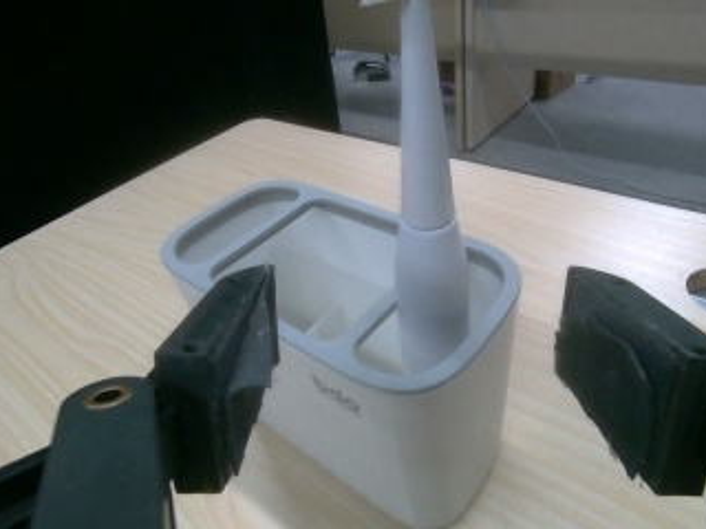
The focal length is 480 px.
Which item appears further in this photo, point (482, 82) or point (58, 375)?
point (482, 82)

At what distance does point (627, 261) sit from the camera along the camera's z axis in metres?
0.324

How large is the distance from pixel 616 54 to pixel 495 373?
1.728 meters

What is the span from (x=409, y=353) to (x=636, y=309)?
0.093 m

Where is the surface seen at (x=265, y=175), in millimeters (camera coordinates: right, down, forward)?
(-89, -92, 501)

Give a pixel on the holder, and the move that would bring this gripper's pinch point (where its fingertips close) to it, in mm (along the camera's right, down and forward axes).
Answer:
(349,406), offset (-15, 40, 46)

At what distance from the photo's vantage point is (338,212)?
0.229 m

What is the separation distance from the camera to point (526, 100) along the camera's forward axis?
7.630ft

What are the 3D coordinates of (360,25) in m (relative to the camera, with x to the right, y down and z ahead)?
(0.035, -1.001, 1.998)

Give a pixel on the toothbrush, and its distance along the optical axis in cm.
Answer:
(429, 254), 13.5 cm

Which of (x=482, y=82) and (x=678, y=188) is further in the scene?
(x=482, y=82)

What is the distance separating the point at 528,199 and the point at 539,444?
22.9 centimetres

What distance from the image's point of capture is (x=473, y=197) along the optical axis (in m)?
0.416

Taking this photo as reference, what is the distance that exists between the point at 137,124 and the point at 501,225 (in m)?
0.767

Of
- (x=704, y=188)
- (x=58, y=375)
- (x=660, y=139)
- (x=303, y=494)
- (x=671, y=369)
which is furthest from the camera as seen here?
(x=660, y=139)

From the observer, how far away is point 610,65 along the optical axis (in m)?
1.545

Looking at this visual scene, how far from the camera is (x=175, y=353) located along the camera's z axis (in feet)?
0.221

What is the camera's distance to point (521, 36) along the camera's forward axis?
5.453 feet

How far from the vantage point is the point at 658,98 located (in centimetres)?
228.9
